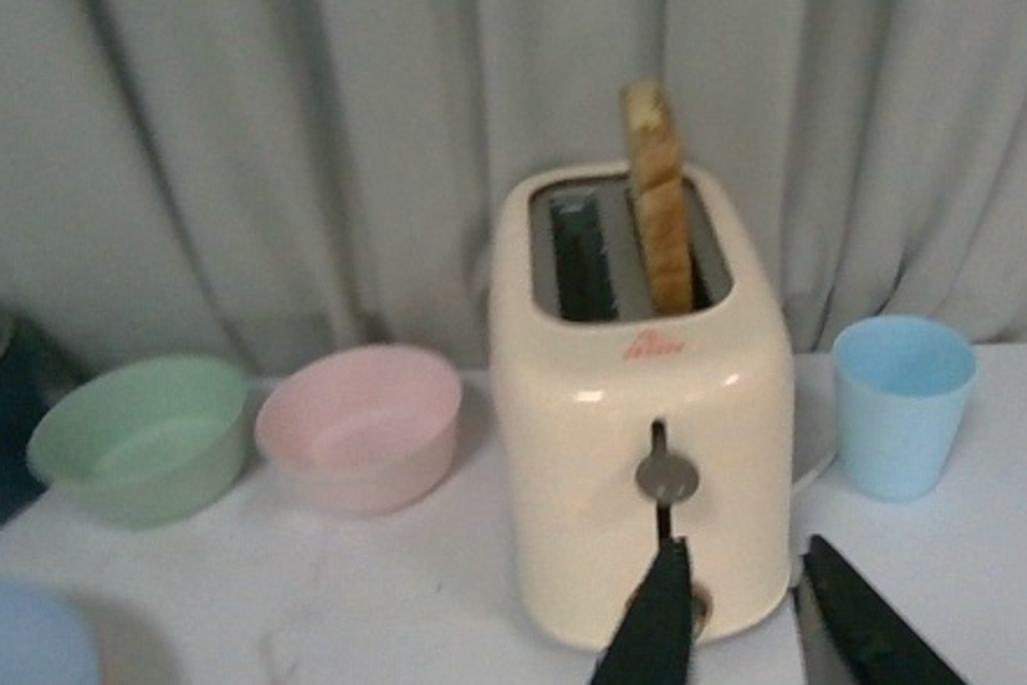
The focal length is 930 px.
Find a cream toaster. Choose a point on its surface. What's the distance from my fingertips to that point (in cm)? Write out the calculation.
Where the fingertips would meet: at (702, 555), depth ≈ 10.0 cm
Cream toaster: at (646, 422), depth ≈ 36.4 cm
Forward = object depth - fingertip depth = 36.4 - 10.0 = 26.4 cm
Right of the fingertips ≈ -0.1 cm
Down from the fingertips ≈ 0.7 cm
Total distance = √(forward² + right² + down²) = √(26.4² + (-0.1)² + 0.7²) = 26.4 cm
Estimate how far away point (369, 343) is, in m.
0.620
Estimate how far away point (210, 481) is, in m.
0.536
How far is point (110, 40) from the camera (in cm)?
49.5
